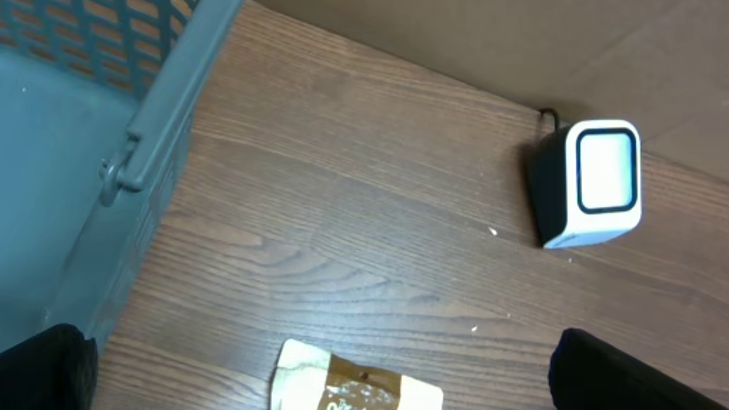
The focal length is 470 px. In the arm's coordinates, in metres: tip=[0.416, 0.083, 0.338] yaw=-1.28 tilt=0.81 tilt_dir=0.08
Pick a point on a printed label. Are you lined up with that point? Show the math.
Printed label: pixel (359, 400)
Going straight down, the gripper lands at: (228, 347)
Error right in the image ≈ 0.115 m
Error up in the image ≈ -0.043 m
Image right, in the arm's axes = (cos(yaw), sin(yaw)) = (cos(-1.28), sin(-1.28)) = (0.287, -0.958)
Image up, in the arm's axes = (-sin(yaw), cos(yaw)) = (0.958, 0.287)
Move = error right · image right + error up · image up = 0.115 · (0.287, -0.958) + (-0.043) · (0.958, 0.287) = (-0.008, -0.123) m
Target = tip + move = (0.416, 0.083) + (-0.008, -0.123) = (0.408, -0.040) m
Length of the move = √((-0.008)² + (-0.123)²) = 0.123 m
Lined up (within 0.02 m)? 0.123 ≥ 0.02, so no
